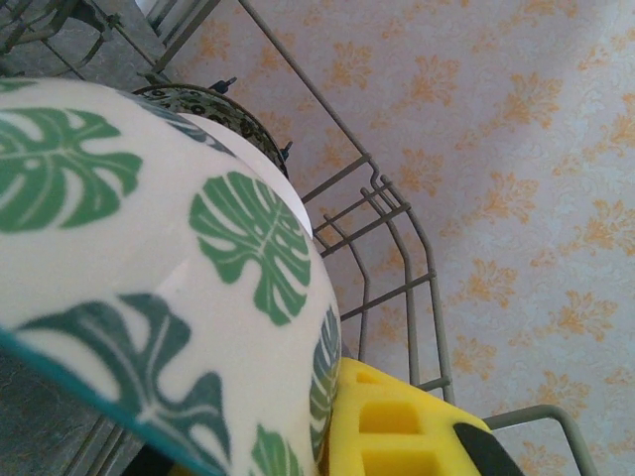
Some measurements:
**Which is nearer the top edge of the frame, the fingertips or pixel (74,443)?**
the fingertips

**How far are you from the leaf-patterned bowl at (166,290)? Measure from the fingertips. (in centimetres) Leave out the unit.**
5.9

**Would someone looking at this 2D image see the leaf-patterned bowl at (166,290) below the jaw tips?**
no

